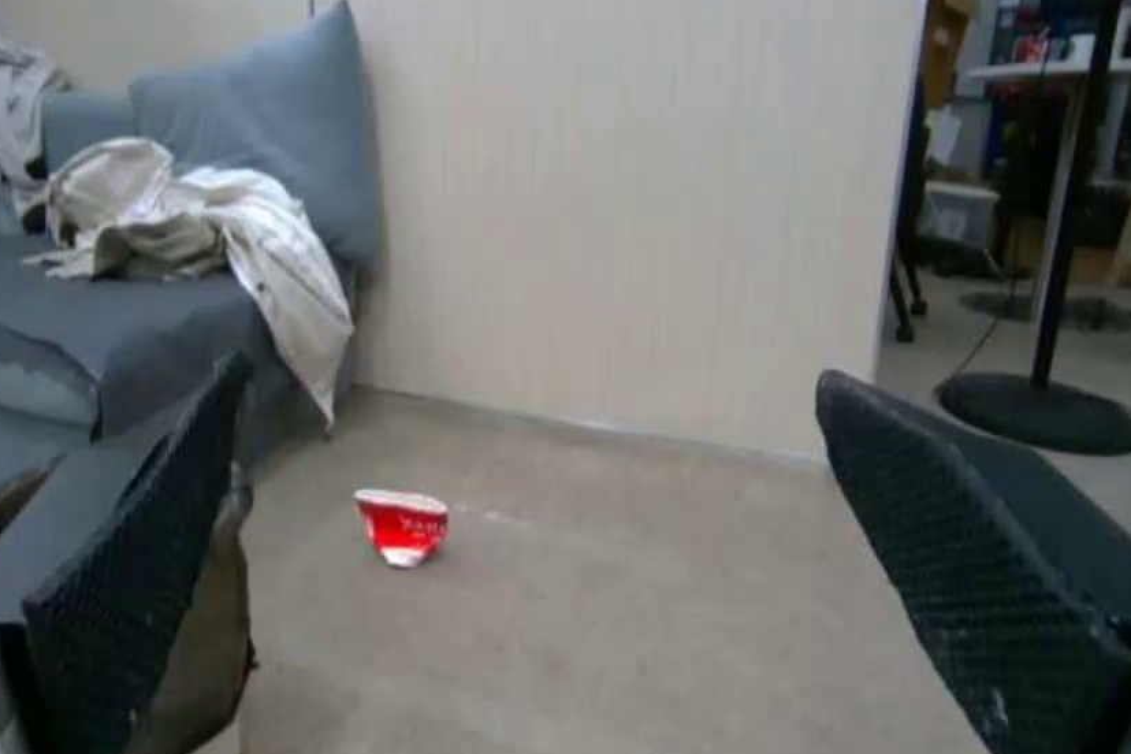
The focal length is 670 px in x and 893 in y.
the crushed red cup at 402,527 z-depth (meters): 1.070
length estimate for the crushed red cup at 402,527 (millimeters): 133
